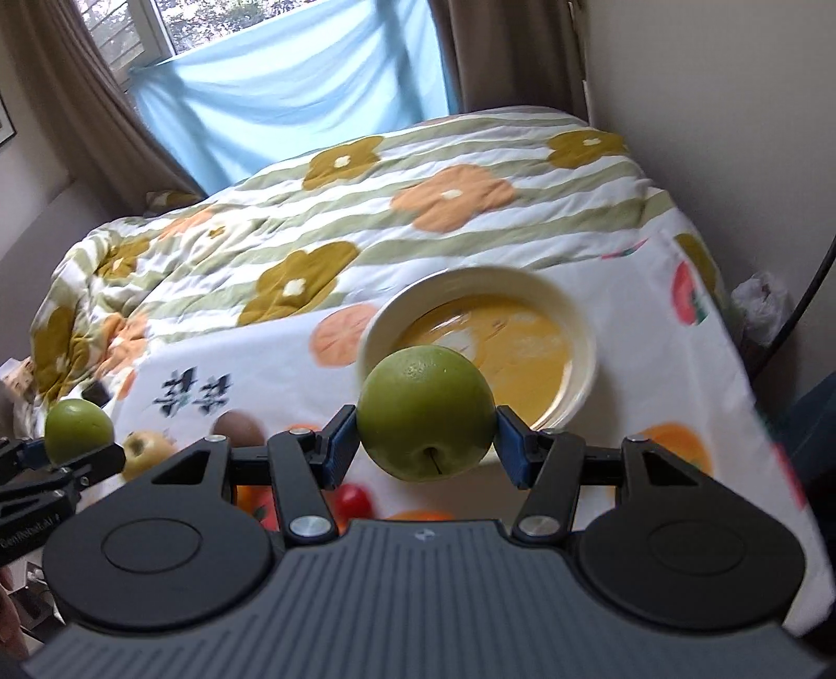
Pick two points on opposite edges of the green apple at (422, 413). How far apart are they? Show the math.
Real span ≈ 4.8 cm
Opposite edges: (357, 429), (493, 397)
Span in pixels = √((493 - 357)² + (429 - 397)²) = 140 px
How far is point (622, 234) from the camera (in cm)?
66.6
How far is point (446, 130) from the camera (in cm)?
111.4
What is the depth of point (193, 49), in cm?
109.6
